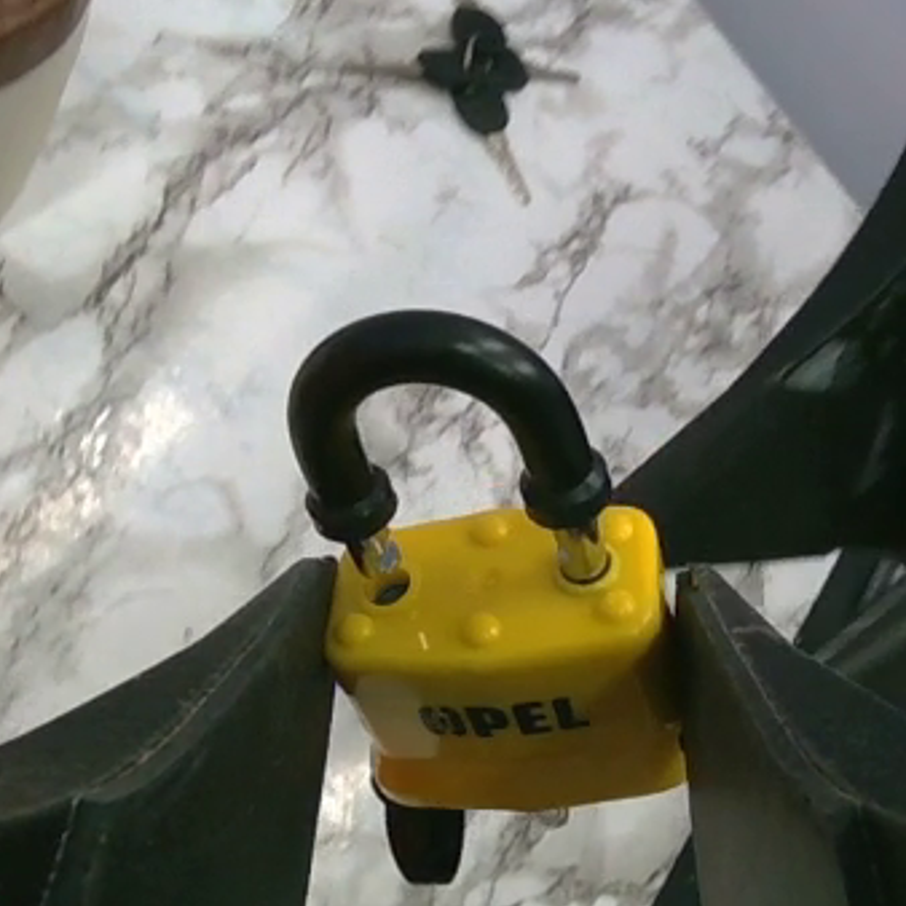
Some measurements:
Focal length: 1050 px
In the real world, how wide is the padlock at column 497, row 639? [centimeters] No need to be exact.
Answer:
Approx. 4 centimeters
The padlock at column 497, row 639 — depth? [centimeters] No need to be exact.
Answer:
Approx. 13 centimeters
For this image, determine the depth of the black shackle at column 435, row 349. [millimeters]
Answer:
Approx. 108 millimeters
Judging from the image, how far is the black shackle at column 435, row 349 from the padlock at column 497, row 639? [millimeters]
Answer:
Approx. 39 millimeters
